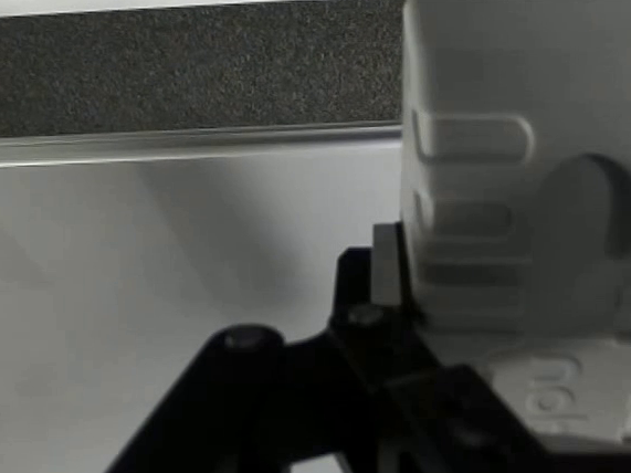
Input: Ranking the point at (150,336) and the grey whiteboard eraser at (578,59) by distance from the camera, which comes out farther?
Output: the point at (150,336)
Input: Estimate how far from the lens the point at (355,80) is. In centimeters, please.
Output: about 194.8 cm
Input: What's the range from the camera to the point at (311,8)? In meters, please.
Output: about 1.786 m
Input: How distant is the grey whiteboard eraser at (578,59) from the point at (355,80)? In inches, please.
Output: about 73.5 in
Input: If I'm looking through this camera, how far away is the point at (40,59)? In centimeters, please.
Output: about 197.9 cm
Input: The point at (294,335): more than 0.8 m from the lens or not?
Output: nope
